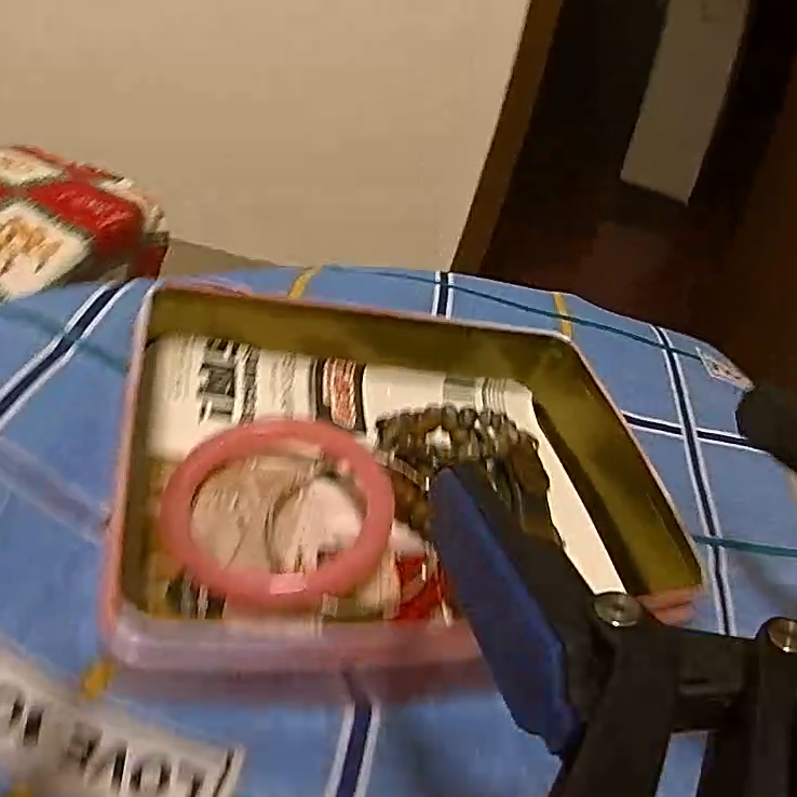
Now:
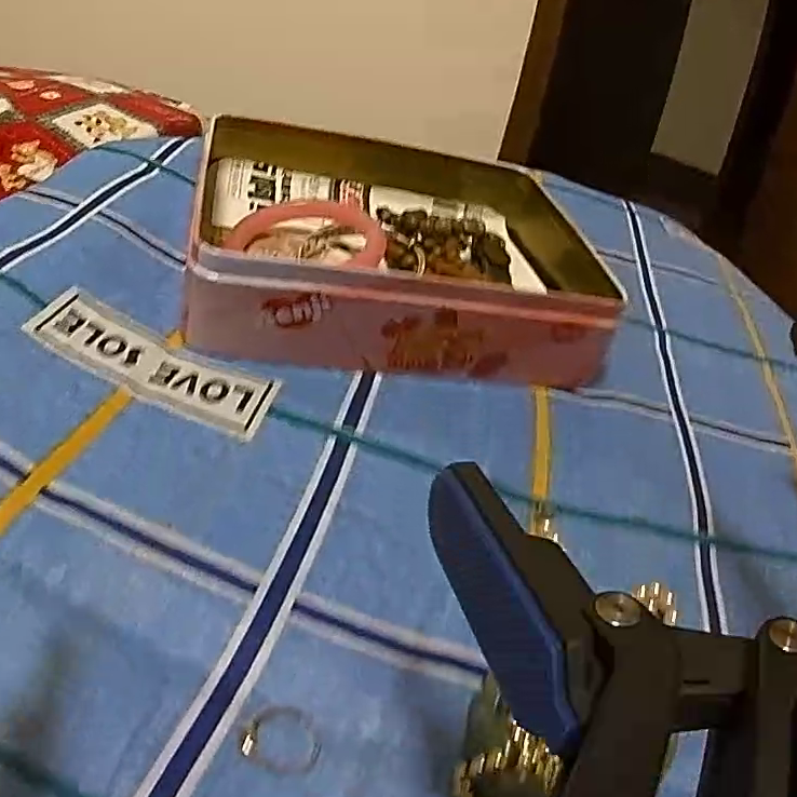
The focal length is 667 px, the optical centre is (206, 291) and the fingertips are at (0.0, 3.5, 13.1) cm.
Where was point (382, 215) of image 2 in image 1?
[383, 432]
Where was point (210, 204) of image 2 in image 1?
[145, 416]
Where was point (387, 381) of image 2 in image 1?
[388, 722]
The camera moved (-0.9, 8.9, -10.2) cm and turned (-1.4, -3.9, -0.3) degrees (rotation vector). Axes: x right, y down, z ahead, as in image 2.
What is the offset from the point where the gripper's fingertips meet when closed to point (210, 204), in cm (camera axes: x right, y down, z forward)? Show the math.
In image 1: (145, 416)
Lens distortion: small
With the camera's turn undone = (145, 416) rotated by (1.4, 3.9, 0.3) degrees = (190, 399)
Parallax in y = 399 - 204 = 195 px
Pixels from centre = 399 - 291 = 108 px
Depth = (focal length * move down - pixels from centre * move ahead) / parallax = (667 * 8.9 - 108 * (-10.2)) / 195 = (5936.3 - (-1101.6)) / 195 = 7037.9 / 195 = 36.1 cm
Right of the camera = (x - centre x) * depth / focal length = (210 - 206) * 36.1 / 667 = 0.2 cm
Down from the camera = (y - centre y) * depth / focal length = (204 - 291) * 36.1 / 667 = -4.7 cm
Offset = (right, down, depth) - fingertips = (0.2, -4.7, 36.1) - (0.0, 3.5, 13.1) = (0.2, -8.2, 23.0) cm
If I closed now, would that point be between the fingertips? no
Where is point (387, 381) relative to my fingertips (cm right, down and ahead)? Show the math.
In image 1: (388, 722)
Lens distortion: too large to triangulate
Estimated depth ≈ 26.4 cm
Right of the camera ≈ 7.4 cm
Down from the camera ≈ 3.7 cm
Offset = (right, down, depth) - fingertips = (7.4, 3.7, 26.4) - (0.0, 3.5, 13.1) = (7.4, 0.2, 13.3) cm
If I closed now, would that point be between the fingertips? no
